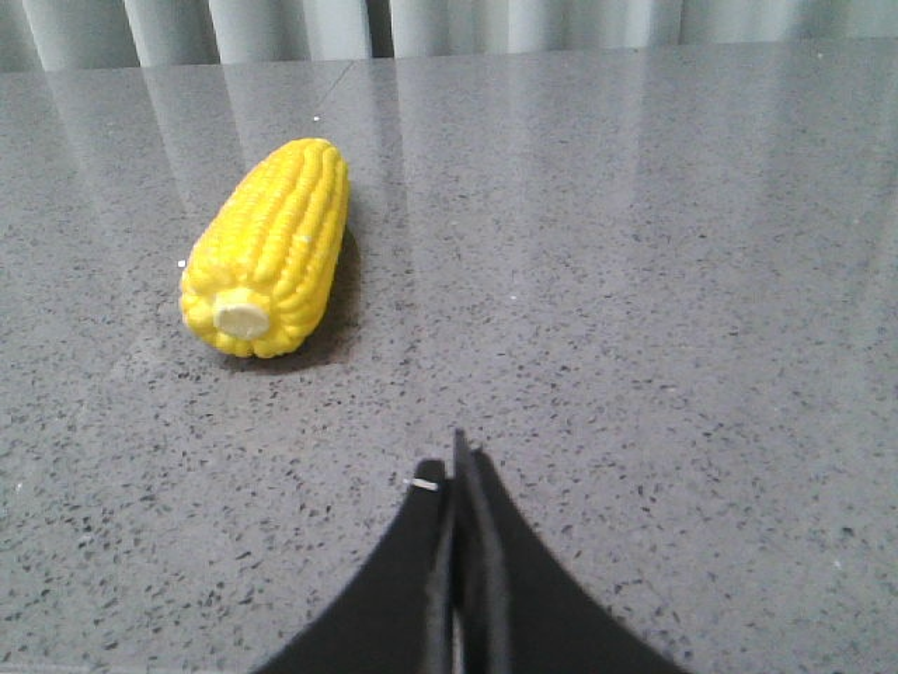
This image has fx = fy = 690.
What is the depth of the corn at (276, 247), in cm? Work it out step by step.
Real span ~ 4.8 cm
Edges: (211, 221), (334, 270)
Apparent span = sqrt((334 - 211)**2 + (270 - 221)**2) = 132 px
Distance = focal length * real span / apparent span = 690 * 4.8 / 132 = 25.1 cm
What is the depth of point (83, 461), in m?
0.21
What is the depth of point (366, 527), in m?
0.19
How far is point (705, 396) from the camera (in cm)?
22.6
